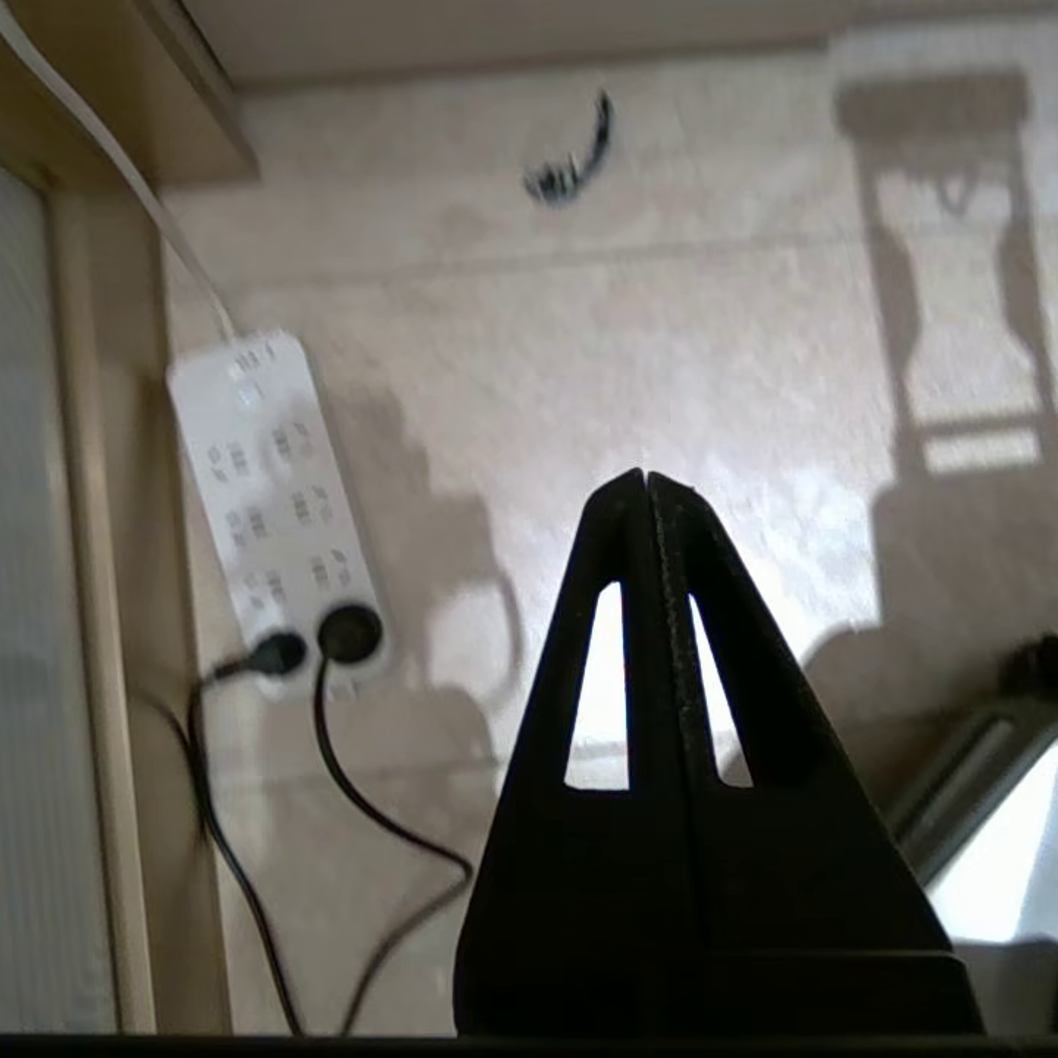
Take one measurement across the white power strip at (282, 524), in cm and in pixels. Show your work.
Actual size ≈ 17.9 cm
Edges: (228, 344), (315, 632)
Size in the image = sqrt((315 - 228)^2 + (632 - 344)^2) = 301 px
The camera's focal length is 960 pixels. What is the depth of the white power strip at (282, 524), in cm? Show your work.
Depth = focal length * actual size / size in the image = 960 * 17.9 / 301 = 57.1 cm
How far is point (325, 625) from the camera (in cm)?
55.5
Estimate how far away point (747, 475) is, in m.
0.620
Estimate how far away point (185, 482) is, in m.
0.586
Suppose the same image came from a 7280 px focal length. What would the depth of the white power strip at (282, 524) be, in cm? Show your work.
Depth = focal length * actual size / size in the image = 7280 * 17.9 / 301 = 432.9 cm
